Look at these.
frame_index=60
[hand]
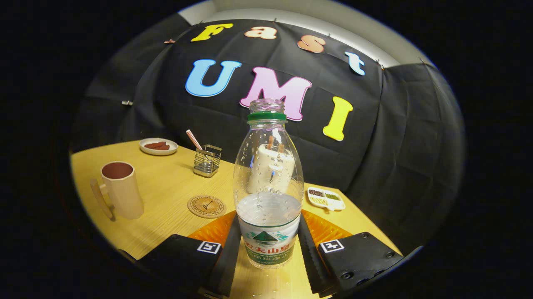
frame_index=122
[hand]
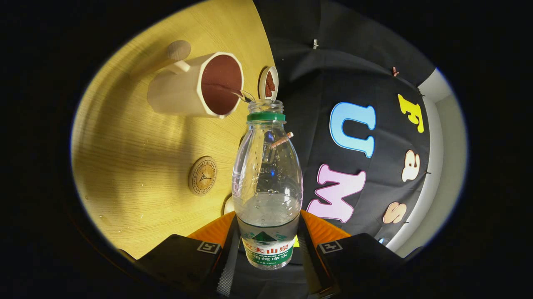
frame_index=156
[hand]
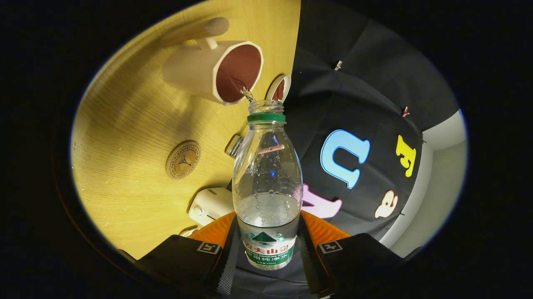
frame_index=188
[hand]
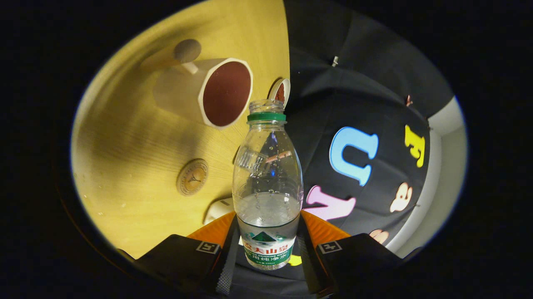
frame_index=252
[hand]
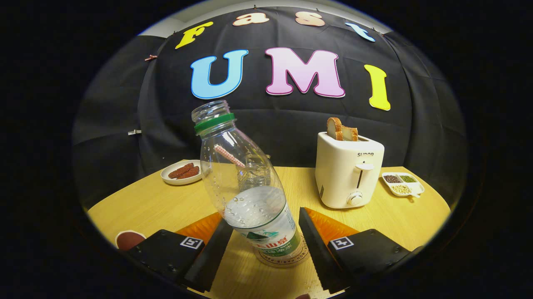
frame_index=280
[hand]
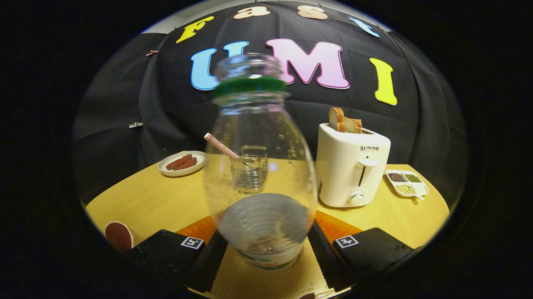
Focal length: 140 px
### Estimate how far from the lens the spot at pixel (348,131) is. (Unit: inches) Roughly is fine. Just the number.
10

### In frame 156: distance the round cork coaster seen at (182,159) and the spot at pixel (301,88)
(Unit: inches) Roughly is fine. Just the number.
33

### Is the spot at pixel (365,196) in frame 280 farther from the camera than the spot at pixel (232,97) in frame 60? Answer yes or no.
No.

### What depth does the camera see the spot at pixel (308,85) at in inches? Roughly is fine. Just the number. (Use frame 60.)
27

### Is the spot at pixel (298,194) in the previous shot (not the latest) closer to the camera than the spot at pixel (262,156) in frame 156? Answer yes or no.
No.

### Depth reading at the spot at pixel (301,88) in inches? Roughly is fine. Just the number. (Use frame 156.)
30

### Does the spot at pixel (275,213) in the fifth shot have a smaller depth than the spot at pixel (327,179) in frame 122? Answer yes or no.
Yes.

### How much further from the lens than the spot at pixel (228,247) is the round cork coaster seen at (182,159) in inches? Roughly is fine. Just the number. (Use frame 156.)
6

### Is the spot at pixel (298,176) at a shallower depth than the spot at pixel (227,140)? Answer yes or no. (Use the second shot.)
Yes.

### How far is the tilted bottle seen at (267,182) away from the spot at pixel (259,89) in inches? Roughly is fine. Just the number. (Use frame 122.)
20

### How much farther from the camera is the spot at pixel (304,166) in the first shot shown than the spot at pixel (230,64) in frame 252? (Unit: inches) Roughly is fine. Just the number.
11

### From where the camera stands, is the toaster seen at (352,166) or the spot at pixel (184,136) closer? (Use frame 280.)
toaster seen at (352,166)

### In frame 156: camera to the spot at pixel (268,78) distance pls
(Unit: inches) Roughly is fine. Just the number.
16

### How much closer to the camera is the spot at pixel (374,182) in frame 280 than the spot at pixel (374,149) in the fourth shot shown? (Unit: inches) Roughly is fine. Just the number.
18

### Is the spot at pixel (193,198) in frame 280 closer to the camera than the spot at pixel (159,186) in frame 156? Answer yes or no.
No.

